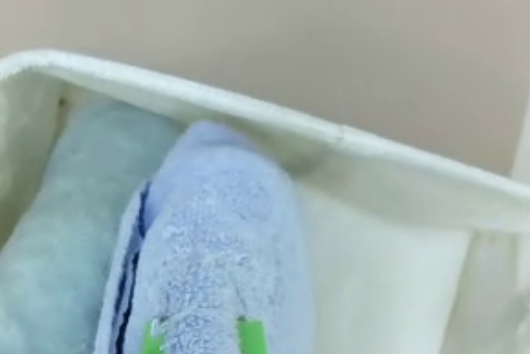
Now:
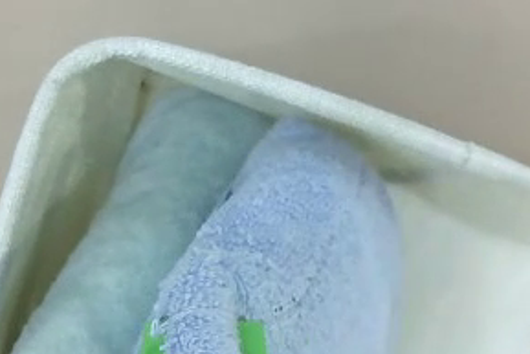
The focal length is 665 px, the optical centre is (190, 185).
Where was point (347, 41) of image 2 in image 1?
[247, 52]
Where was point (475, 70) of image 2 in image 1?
[369, 72]
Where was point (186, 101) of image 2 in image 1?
[100, 114]
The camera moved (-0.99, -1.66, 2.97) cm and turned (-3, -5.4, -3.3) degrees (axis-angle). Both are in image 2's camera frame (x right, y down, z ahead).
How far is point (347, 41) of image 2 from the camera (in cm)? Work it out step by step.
Match in image 1: (247, 52)
Lens distortion: too large to triangulate
Depth: about 33.6 cm
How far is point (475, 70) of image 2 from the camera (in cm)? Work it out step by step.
Match in image 1: (369, 72)
Lens distortion: too large to triangulate
Depth: about 33.1 cm
